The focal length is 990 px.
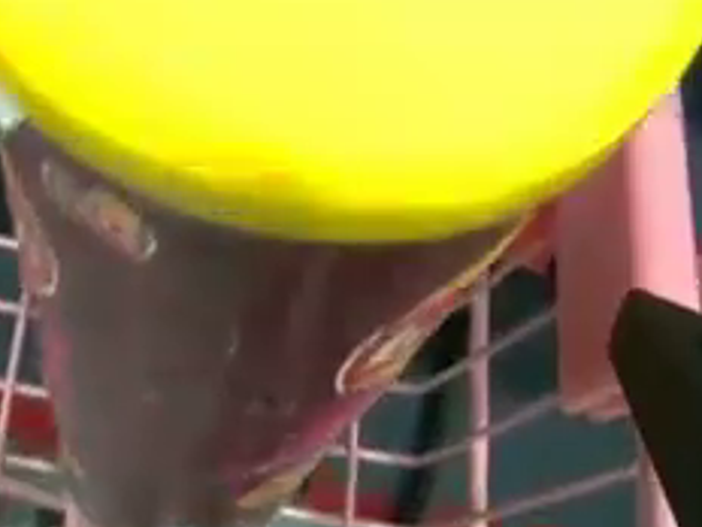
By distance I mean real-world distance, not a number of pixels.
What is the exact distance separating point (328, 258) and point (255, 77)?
0.018 meters

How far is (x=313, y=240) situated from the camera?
3.52 inches

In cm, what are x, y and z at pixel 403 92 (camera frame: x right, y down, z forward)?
(0.4, -1.4, 8.7)

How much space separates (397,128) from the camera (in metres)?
0.086

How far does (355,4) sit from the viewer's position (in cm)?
8.9

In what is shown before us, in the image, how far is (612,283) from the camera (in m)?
0.206

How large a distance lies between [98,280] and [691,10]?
0.063 m

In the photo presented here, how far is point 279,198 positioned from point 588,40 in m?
0.030

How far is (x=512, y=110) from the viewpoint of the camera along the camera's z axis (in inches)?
3.48

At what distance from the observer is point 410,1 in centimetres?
9.0

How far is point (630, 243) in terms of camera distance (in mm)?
204

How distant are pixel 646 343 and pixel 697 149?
0.410m

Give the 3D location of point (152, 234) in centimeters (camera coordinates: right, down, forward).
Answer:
(-1.9, -0.3, 9.4)

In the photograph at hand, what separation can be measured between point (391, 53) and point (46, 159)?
0.033 metres

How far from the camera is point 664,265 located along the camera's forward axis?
20.1 cm

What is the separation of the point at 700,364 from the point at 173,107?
6.7 centimetres

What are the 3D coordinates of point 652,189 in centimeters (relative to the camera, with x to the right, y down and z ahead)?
(5.7, -1.3, 20.6)

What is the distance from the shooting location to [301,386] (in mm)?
126
